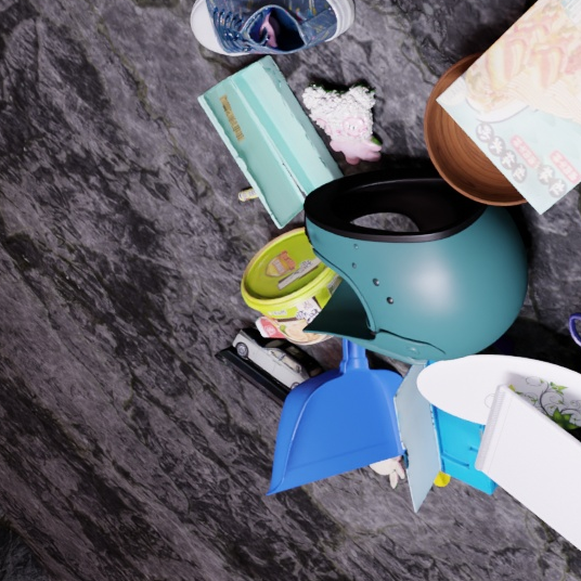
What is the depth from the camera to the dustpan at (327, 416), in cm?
136.5
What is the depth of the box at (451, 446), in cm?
132.5
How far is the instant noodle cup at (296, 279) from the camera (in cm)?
128.6
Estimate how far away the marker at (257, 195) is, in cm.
130.3
